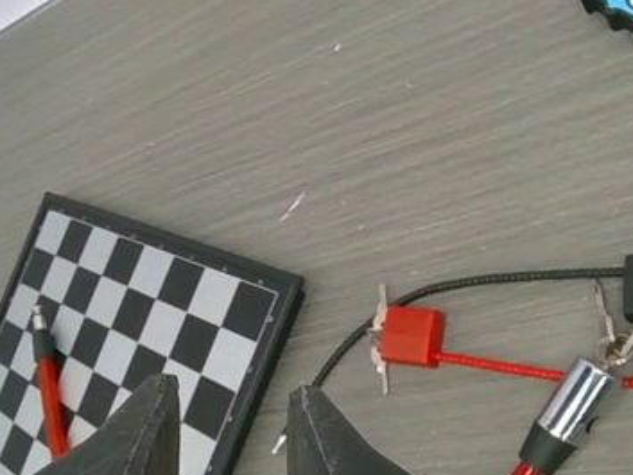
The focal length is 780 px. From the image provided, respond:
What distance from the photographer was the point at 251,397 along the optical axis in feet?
1.625

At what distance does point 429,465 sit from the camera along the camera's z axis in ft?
1.430

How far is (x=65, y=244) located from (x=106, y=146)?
0.103m

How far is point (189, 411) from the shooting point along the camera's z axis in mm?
518

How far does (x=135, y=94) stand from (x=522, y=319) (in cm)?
42.2

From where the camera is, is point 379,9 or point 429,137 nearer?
point 429,137

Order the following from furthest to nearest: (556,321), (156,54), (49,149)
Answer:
(49,149)
(156,54)
(556,321)

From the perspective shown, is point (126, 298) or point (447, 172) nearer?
point (447, 172)

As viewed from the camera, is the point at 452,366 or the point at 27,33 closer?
the point at 452,366

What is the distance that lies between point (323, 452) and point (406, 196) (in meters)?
0.409

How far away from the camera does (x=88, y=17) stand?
2.591 ft

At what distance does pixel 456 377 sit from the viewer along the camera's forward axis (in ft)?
1.462

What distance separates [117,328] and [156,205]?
0.112m

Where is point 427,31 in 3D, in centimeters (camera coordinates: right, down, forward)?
(7.2, -13.6, 54.2)

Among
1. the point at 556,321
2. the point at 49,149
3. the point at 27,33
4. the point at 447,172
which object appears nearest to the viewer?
the point at 556,321

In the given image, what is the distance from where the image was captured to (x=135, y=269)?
595 millimetres

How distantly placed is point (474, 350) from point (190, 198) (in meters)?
0.273

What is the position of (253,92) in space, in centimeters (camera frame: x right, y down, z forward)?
(-5.0, -11.2, 61.7)

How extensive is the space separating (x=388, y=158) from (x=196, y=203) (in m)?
0.168

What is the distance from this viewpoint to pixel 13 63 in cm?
84.6

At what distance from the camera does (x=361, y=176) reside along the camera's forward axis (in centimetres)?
53.2

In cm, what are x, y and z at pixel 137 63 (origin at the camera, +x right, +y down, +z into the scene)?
(-16.5, -15.8, 71.5)

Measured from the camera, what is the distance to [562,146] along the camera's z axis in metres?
0.461
